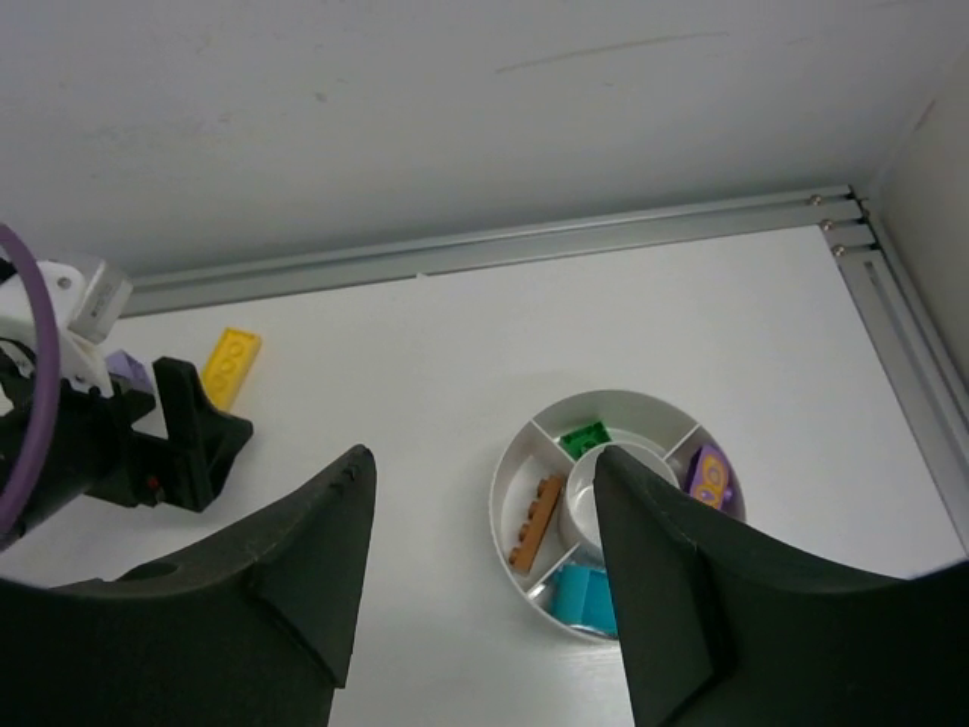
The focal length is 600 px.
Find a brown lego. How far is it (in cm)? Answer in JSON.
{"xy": [550, 488], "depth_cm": 38.3}
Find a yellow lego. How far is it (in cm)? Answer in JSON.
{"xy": [230, 362], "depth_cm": 48.9}
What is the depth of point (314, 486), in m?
0.113
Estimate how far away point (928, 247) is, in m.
0.536
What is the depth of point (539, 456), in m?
0.400
